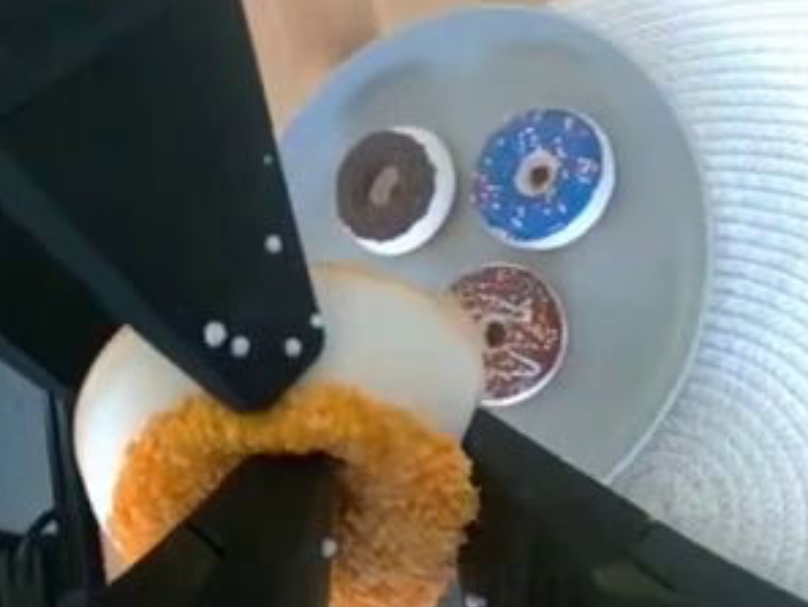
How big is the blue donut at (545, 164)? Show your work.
Real size ≈ 4.9 cm
Opposite edges: (474, 178), (613, 178)
Apparent size = 613 - 474 = 139 px
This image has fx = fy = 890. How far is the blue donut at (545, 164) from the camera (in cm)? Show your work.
Distance = focal length · real size / apparent size = 890 · 4.9 / 139 = 31.4 cm
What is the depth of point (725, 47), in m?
0.288
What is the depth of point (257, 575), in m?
0.066
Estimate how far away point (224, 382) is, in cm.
8.3
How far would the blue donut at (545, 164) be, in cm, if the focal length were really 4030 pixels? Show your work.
Distance = focal length · real size / apparent size = 4030 · 4.9 / 139 = 142.1 cm
